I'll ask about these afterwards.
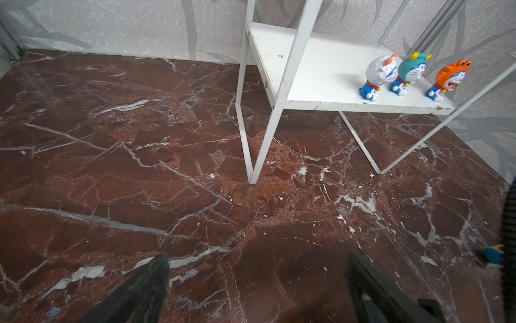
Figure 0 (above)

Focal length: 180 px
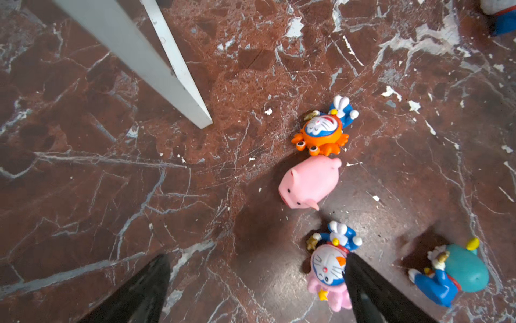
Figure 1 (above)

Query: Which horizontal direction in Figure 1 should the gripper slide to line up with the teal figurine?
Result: Right
